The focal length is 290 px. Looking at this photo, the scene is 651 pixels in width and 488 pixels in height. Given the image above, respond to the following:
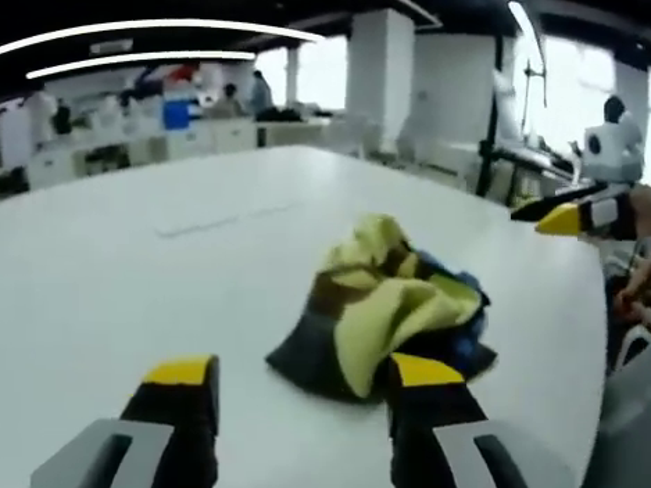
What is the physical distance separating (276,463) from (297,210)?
44.6cm

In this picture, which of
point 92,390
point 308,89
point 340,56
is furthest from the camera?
point 308,89

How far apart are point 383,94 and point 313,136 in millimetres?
1682

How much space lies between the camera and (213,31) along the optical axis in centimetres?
452.0

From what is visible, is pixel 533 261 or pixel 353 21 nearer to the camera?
pixel 533 261

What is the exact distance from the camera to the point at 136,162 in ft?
11.798

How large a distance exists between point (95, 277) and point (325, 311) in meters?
0.293

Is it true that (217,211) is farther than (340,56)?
No

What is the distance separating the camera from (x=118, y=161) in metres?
3.624

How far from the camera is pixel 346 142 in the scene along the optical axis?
8.516 feet

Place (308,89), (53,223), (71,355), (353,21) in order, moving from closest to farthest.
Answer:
(71,355) → (53,223) → (353,21) → (308,89)

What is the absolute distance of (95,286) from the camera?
0.273 m

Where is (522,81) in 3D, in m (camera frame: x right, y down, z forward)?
(3.101, -2.424, 3.248)

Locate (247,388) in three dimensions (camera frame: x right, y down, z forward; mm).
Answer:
(-57, 110, 198)

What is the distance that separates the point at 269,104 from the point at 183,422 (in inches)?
198.70

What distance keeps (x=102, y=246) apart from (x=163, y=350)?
25.9 centimetres

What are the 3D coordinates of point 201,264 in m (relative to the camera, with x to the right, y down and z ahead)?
(-0.155, 0.026, 0.350)

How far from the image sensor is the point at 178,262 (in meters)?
0.344

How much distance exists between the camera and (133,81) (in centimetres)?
443.2

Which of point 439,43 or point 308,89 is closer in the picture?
point 439,43

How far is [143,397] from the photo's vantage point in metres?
0.070

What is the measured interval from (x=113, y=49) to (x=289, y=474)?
6620 mm

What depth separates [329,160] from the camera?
100.0 centimetres
